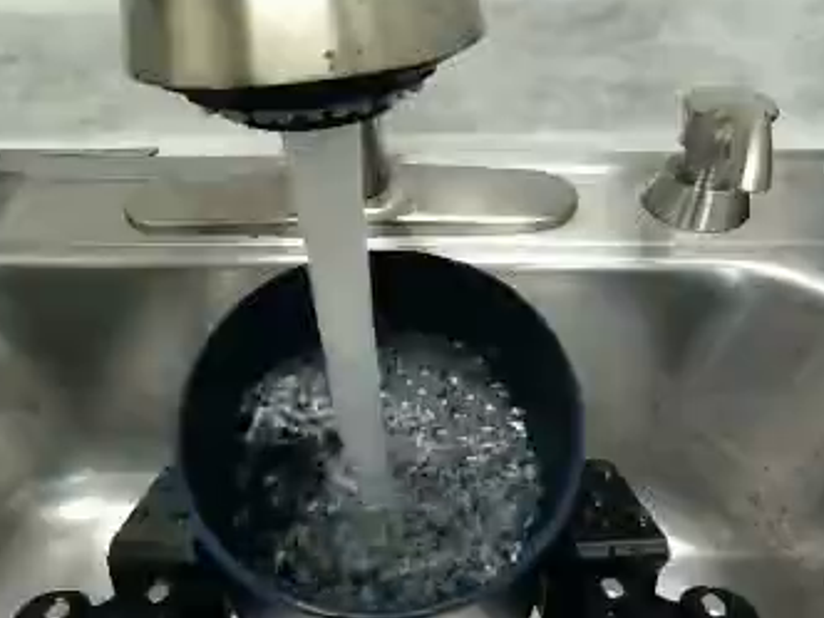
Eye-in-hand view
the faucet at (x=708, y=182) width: 45 mm
